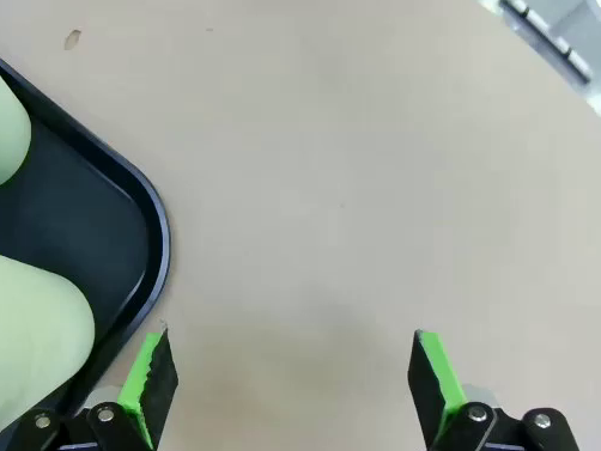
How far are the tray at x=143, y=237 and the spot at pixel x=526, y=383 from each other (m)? Just about 0.278 meters.
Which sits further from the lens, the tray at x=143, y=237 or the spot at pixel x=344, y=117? Farther: the spot at pixel x=344, y=117
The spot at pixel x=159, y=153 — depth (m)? Approximately 0.252 meters.
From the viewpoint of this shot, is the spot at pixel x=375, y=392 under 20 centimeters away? no
